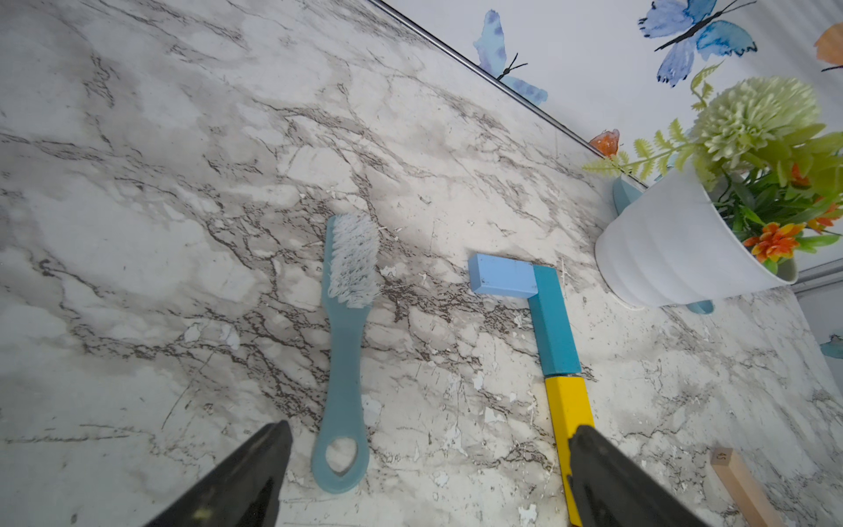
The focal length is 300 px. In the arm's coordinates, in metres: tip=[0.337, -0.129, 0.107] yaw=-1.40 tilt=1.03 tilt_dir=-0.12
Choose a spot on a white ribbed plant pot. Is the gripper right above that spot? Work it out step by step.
White ribbed plant pot: pixel (671, 255)
Going straight down, the gripper lands at: (354, 438)
Offset right in the image ≈ 0.248 m
Offset up in the image ≈ 0.132 m
Image right, in the arm's axes = (cos(yaw), sin(yaw)) = (cos(-1.40), sin(-1.40)) = (0.170, -0.985)
Image up, in the arm's axes = (-sin(yaw), cos(yaw)) = (0.985, 0.170)
Move = offset right × image right + offset up × image up = 0.248 × (0.170, -0.985) + 0.132 × (0.985, 0.170) = (0.172, -0.222) m
Target = tip + move = (0.337, -0.129) + (0.172, -0.222) = (0.509, -0.351) m
Distance to move = √(0.172² + (-0.222)²) = 0.281 m
Lined up (within 0.02 m)? 0.281 ≥ 0.02, so no
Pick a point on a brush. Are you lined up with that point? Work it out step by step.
Brush: pixel (349, 284)
Going straight down, the gripper lands at: (354, 438)
Offset right in the image ≈ -0.016 m
Offset up in the image ≈ 0.084 m
Image right, in the arm's axes = (cos(yaw), sin(yaw)) = (cos(-1.40), sin(-1.40)) = (0.170, -0.985)
Image up, in the arm's axes = (-sin(yaw), cos(yaw)) = (0.985, 0.170)
Move = offset right × image right + offset up × image up = -0.016 × (0.170, -0.985) + 0.084 × (0.985, 0.170) = (0.080, 0.030) m
Target = tip + move = (0.337, -0.129) + (0.080, 0.030) = (0.417, -0.099) m
Distance to move = √(0.080² + 0.030²) = 0.085 m
Lined up (within 0.02 m)? 0.085 ≥ 0.02, so no
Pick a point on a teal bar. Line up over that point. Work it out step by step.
Teal bar: pixel (554, 335)
Going straight down, the gripper lands at: (354, 438)
Offset right in the image ≈ 0.156 m
Offset up in the image ≈ 0.070 m
Image right, in the arm's axes = (cos(yaw), sin(yaw)) = (cos(-1.40), sin(-1.40)) = (0.170, -0.985)
Image up, in the arm's axes = (-sin(yaw), cos(yaw)) = (0.985, 0.170)
Move = offset right × image right + offset up × image up = 0.156 × (0.170, -0.985) + 0.070 × (0.985, 0.170) = (0.095, -0.142) m
Target = tip + move = (0.337, -0.129) + (0.095, -0.142) = (0.432, -0.271) m
Distance to move = √(0.095² + (-0.142)²) = 0.171 m
Lined up to begin with (within 0.02 m)? 0.171 ≥ 0.02, so no
